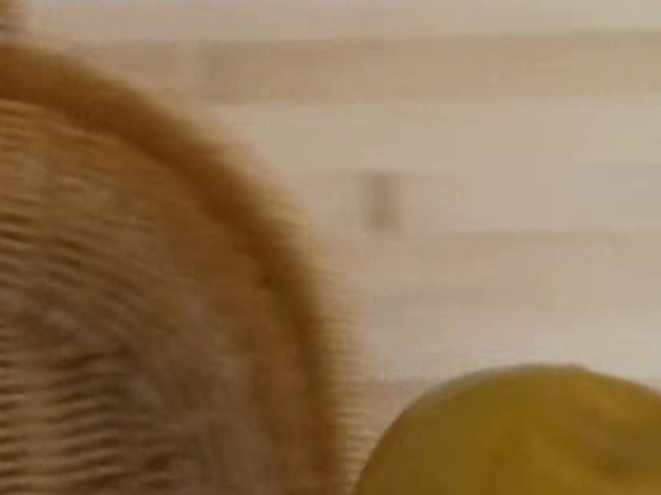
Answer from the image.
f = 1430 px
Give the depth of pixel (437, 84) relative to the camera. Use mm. 466 millimeters.
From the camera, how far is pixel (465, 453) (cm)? 15 centimeters.
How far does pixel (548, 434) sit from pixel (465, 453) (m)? 0.01 meters.
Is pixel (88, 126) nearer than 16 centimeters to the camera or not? No.
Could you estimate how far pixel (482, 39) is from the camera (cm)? 47 centimeters.
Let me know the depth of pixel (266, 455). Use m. 0.38 meters.
